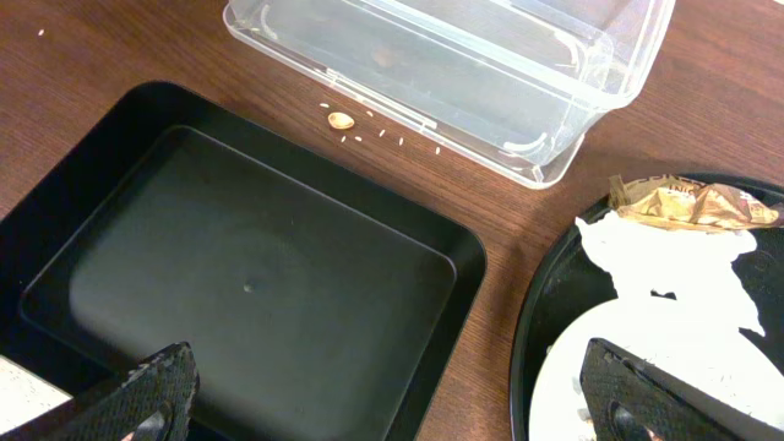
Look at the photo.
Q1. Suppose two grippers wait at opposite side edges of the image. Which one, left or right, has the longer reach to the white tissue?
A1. left

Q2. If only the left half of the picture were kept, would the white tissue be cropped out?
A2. yes

